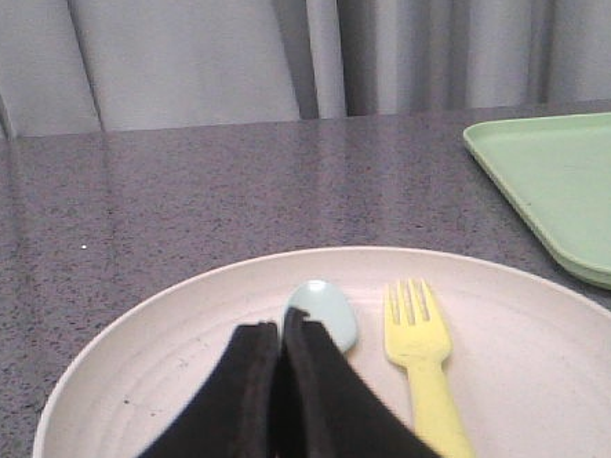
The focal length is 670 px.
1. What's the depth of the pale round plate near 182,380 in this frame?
268 mm, roughly.
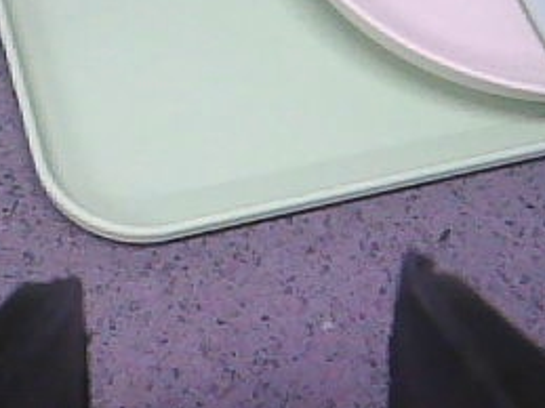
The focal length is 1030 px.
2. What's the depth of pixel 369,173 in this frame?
354 mm, roughly.
